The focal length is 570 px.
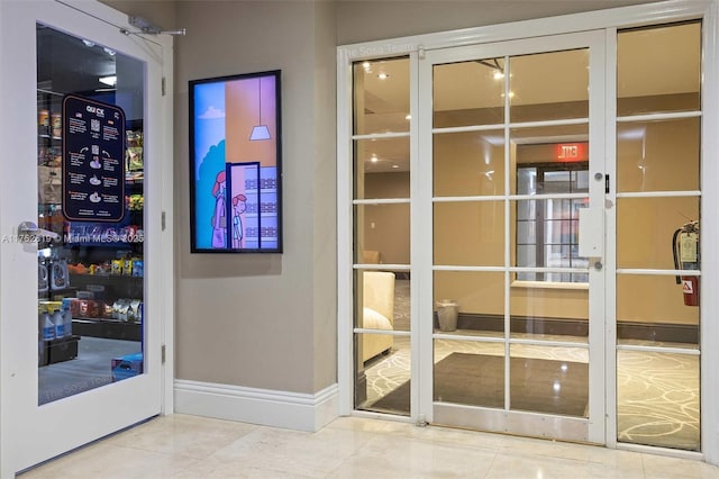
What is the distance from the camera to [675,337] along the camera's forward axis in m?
2.81

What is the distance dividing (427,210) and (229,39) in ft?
5.06

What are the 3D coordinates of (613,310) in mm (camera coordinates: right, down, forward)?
(1287, 361, 2902)

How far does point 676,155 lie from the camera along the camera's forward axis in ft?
9.22

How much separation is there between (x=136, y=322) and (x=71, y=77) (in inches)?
53.7

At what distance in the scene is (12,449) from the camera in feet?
8.22

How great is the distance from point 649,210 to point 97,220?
2829 mm

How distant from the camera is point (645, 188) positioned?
286 cm

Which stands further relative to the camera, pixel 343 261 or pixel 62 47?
pixel 343 261

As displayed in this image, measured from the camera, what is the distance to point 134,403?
10.6 ft

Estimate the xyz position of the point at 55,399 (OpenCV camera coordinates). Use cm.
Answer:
(-146, 77, 276)

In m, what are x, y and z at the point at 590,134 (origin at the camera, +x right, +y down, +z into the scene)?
(1.18, -0.54, 2.93)

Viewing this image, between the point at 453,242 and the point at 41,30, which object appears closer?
the point at 41,30

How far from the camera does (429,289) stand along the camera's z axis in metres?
3.27

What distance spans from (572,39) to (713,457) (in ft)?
7.02

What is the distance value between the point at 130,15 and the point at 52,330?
1.75 meters

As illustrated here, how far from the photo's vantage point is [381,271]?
340 cm

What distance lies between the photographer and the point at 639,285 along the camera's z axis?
2.88m

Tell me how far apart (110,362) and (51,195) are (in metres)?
0.97

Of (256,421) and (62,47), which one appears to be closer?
(62,47)

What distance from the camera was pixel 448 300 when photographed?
3254 millimetres
